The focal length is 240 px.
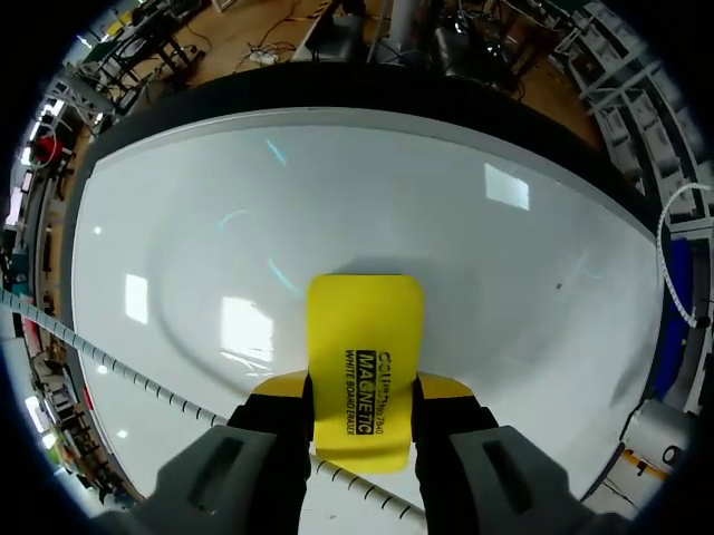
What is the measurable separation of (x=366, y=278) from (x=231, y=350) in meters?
0.097

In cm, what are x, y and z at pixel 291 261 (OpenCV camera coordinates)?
(-3.8, -0.6, 12.2)

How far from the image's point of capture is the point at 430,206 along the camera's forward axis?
12.3 cm

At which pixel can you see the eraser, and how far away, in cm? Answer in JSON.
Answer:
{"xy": [367, 373], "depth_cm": 8.7}

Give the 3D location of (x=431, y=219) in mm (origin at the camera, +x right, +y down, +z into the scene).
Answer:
(37, -29, 123)

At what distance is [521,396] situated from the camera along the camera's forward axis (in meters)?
0.122

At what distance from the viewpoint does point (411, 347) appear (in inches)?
3.48

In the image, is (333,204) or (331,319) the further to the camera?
(333,204)

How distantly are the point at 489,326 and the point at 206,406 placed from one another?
195mm

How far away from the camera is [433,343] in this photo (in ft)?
0.399

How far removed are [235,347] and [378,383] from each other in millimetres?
88

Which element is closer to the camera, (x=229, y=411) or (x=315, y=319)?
(x=315, y=319)

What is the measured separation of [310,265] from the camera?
122mm

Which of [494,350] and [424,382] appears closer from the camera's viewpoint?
[424,382]

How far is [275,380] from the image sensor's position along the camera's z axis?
0.277ft

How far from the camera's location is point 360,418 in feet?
0.281

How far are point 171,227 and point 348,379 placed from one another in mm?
151

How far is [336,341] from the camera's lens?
8.7cm
